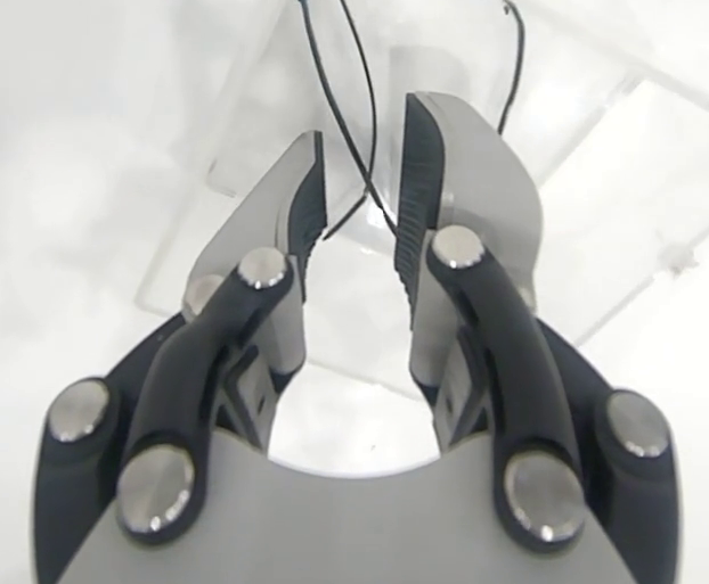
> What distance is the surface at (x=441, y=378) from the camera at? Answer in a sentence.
The surface at (x=441, y=378) sits 0.092 metres from the camera.
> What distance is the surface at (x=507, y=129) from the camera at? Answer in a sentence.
The surface at (x=507, y=129) sits 0.126 metres from the camera.
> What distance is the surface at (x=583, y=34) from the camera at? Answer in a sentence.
The surface at (x=583, y=34) sits 0.107 metres from the camera.
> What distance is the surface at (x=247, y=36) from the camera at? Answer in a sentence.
The surface at (x=247, y=36) sits 0.108 metres from the camera.
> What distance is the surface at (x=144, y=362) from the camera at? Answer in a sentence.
The surface at (x=144, y=362) sits 0.085 metres from the camera.
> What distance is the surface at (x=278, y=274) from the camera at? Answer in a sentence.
The surface at (x=278, y=274) sits 0.086 metres from the camera.
